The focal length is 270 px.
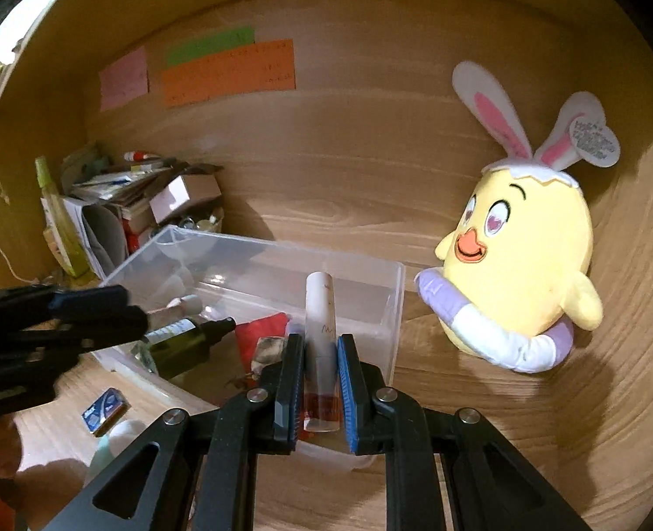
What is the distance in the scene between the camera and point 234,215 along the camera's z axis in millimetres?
371

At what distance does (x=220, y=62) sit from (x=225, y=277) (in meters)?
0.269

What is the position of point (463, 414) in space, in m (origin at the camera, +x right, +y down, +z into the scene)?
(0.042, 0.044, 0.065)

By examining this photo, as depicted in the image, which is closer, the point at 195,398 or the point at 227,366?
the point at 195,398

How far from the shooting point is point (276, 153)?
1.005 feet

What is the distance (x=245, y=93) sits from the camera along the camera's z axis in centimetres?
26.8

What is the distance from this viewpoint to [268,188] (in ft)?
1.104

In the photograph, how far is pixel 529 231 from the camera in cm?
14.8

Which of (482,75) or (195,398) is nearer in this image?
(195,398)

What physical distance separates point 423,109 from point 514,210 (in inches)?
5.81

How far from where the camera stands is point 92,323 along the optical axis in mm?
88

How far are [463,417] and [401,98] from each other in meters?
0.279

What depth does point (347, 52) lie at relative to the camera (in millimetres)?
218

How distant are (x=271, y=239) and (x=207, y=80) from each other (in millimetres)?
243

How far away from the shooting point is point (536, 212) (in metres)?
0.145

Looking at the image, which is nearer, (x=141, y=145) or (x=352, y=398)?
(x=352, y=398)

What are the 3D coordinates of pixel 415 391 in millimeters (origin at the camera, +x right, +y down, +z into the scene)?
(76, 105, 202)
